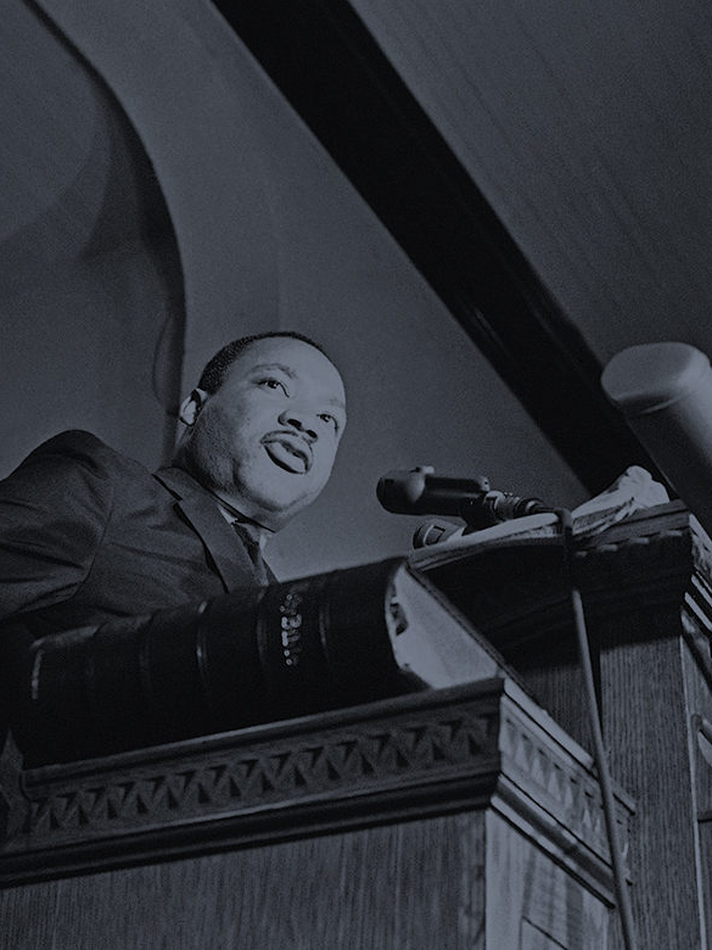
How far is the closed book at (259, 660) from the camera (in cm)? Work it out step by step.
Edges: (13, 735), (483, 638)
True size ≈ 27.4 cm
Apparent size = sqrt((483 - 13)^2 + (735 - 638)^2) = 480 px
Focal length ≈ 1720 px
Depth = focal length * true size / apparent size = 1720 * 27.4 / 480 = 98.2 cm
